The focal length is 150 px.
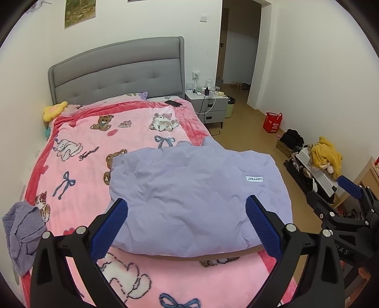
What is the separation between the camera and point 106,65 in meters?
1.11

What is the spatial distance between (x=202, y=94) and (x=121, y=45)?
3.669ft

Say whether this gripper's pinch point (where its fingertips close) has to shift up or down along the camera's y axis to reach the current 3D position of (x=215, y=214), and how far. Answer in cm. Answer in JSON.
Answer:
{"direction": "down", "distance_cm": 10.7}

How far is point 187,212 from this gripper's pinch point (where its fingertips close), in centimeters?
24.8

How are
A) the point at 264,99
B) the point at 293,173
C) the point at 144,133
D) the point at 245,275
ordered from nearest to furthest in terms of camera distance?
the point at 245,275, the point at 144,133, the point at 293,173, the point at 264,99

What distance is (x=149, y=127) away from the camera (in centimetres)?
102.5

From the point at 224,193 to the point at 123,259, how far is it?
42.6 centimetres

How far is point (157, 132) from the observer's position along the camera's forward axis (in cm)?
98.5

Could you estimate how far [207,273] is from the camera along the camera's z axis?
0.38m

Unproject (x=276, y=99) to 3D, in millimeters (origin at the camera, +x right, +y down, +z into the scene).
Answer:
(1496, -1020, 1941)

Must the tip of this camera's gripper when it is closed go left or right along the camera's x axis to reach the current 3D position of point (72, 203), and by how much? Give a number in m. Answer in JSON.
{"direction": "left", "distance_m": 0.592}

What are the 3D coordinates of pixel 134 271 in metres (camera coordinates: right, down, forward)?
(-0.182, 0.382, 0.369)

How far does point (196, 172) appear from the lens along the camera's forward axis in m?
0.44

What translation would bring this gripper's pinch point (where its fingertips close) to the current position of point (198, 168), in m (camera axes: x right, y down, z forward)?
(0.036, -0.010, 0.317)

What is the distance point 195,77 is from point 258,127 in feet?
3.99

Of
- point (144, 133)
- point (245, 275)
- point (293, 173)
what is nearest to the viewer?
point (245, 275)

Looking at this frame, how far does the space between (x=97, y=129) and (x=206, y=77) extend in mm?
1471

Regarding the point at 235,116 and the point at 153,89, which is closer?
the point at 153,89

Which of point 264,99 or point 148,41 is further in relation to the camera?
point 264,99

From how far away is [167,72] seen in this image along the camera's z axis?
1.35 meters

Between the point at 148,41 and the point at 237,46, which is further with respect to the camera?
the point at 237,46

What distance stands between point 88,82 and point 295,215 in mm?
2465

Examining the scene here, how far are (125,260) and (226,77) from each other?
3849mm

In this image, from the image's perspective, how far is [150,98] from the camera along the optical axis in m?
1.44

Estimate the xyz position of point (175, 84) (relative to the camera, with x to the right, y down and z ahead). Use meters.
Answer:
(-0.124, -0.829, 1.452)

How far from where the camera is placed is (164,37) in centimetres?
114.5

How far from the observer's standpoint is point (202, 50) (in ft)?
4.63
